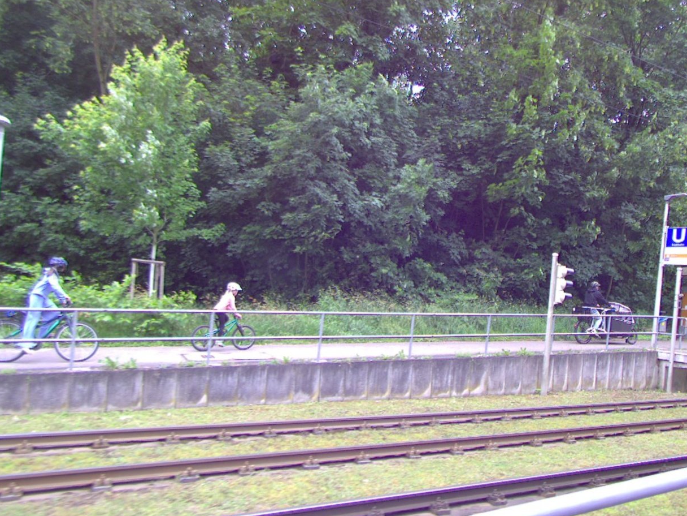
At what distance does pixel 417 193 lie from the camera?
15579mm

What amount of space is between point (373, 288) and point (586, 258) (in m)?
8.83

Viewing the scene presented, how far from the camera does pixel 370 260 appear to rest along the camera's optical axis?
52.7ft

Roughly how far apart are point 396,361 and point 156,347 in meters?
4.58

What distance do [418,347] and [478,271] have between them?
723 cm

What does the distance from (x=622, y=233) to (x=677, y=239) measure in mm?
5903

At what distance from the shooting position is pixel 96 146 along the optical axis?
13466mm

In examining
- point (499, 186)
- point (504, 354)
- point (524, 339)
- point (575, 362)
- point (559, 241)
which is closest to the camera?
point (504, 354)

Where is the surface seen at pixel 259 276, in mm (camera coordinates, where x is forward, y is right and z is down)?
(17721, -2602, 587)

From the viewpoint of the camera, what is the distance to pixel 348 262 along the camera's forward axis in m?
17.0

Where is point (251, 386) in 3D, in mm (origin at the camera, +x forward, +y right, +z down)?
(9655, -1574, 2136)

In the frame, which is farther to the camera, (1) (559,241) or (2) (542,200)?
(1) (559,241)

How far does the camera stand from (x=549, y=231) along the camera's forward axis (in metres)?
19.3

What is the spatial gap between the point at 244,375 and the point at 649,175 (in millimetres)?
17847

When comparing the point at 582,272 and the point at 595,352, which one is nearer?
the point at 595,352

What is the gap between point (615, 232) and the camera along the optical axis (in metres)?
20.6

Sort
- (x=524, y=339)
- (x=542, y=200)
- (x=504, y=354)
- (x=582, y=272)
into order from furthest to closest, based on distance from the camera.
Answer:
(x=542, y=200) > (x=582, y=272) > (x=524, y=339) > (x=504, y=354)

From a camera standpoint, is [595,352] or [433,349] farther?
[595,352]

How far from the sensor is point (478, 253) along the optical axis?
761 inches

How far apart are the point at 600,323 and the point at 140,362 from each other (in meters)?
12.8

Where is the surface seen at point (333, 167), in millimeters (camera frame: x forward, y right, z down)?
(15990, -247, -2451)

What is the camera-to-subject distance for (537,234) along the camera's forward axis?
19480mm

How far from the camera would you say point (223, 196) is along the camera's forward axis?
1605 centimetres
